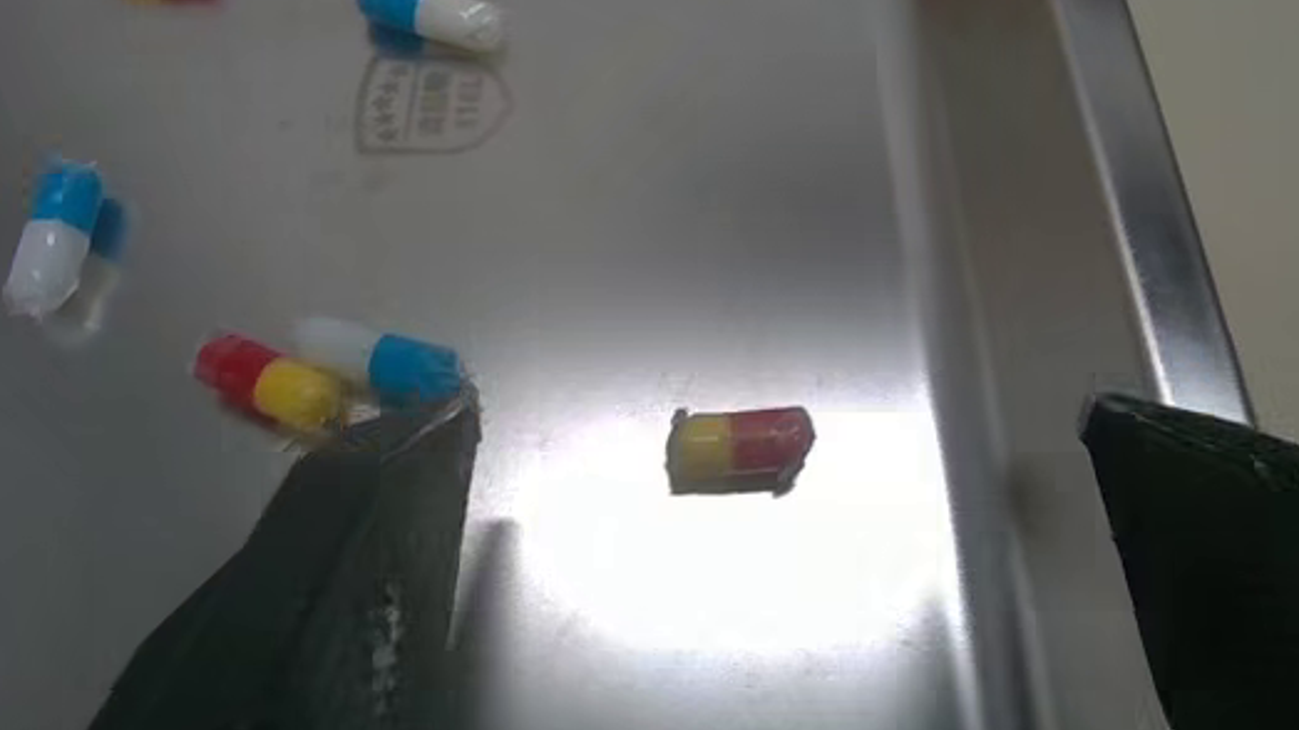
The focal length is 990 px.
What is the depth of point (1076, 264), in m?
0.122
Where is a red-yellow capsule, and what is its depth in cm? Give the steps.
Location: (741, 445)
Edges: (666, 450), (810, 450)
Span in the image = 810 - 666 = 144 px
True span ≈ 1.8 cm
Depth = focal length * true span / span in the image = 990 * 1.8 / 144 = 12.4 cm
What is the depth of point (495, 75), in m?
0.161
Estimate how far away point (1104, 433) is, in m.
0.098
